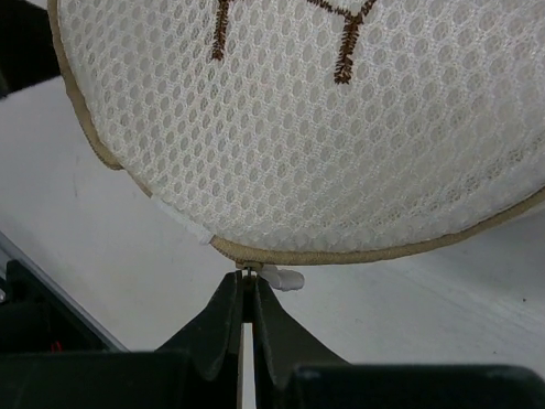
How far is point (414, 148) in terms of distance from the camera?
0.105 metres

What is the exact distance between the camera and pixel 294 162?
0.390 feet

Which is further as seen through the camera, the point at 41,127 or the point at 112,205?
the point at 41,127

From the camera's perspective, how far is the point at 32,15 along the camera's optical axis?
0.590 ft

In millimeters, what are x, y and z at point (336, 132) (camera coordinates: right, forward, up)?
(16, 112, 18)

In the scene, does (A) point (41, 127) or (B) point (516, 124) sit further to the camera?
(A) point (41, 127)

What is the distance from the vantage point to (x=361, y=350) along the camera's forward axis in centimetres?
25.0

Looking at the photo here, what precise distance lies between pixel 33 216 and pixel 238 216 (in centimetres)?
44.0

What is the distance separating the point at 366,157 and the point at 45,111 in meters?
0.427

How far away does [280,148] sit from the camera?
12.0 cm

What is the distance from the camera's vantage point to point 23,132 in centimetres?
47.3

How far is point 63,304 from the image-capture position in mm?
448

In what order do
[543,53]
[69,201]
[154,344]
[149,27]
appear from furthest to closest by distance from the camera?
[69,201]
[154,344]
[149,27]
[543,53]

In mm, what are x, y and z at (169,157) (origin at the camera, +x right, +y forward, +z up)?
(-33, 135, 15)

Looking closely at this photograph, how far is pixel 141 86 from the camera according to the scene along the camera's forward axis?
134 millimetres

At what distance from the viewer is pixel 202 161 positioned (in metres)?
0.131

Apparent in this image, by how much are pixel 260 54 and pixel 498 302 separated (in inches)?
6.48

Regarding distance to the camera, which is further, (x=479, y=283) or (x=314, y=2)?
(x=479, y=283)

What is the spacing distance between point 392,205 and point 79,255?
394 mm

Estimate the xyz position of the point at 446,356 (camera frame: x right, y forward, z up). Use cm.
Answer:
(8.9, 22.2, -7.8)

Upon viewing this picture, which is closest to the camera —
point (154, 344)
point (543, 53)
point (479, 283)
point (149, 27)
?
point (543, 53)

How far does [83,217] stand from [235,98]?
346 millimetres

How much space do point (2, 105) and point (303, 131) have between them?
0.515 meters
